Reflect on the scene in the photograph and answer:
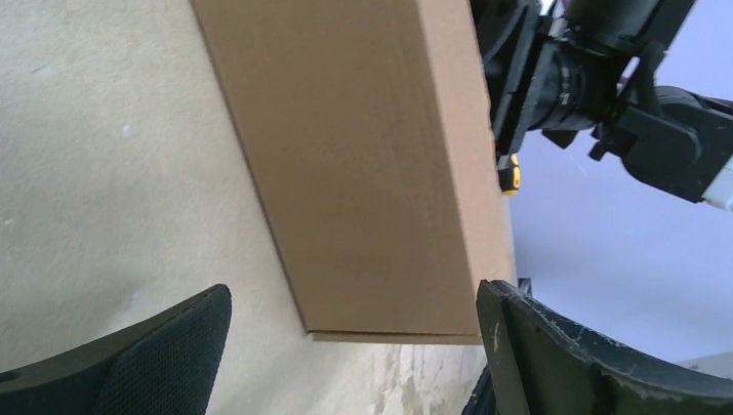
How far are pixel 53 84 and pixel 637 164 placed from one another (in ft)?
1.06

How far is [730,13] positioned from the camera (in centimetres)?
53.5

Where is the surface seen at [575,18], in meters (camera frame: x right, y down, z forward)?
(0.135, -0.122, 0.280)

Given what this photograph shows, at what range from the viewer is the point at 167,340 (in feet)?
0.33

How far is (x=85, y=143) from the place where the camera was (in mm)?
144

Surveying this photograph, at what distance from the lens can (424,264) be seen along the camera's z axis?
0.595 feet

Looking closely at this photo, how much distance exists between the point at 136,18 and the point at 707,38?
0.67m

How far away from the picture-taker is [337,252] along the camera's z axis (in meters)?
0.20

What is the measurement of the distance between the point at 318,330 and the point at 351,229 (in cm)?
6.8

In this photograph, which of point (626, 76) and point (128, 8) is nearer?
point (128, 8)

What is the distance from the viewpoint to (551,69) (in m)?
0.27

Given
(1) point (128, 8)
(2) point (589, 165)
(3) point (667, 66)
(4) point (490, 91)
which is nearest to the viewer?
(1) point (128, 8)

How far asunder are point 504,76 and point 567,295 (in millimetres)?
574

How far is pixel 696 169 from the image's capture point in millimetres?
282

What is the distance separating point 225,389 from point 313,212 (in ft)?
0.27

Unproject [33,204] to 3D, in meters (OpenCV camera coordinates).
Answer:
(-0.097, -0.001, 0.130)

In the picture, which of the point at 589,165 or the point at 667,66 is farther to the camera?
the point at 589,165

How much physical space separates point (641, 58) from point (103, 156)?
0.998 feet

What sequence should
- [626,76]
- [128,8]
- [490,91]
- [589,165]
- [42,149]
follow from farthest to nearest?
1. [589,165]
2. [626,76]
3. [490,91]
4. [128,8]
5. [42,149]

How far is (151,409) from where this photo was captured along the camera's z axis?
9.3cm

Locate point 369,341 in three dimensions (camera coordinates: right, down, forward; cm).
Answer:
(0.2, 6.6, 21.5)

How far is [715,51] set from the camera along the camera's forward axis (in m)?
0.55

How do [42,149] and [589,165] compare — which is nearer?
[42,149]
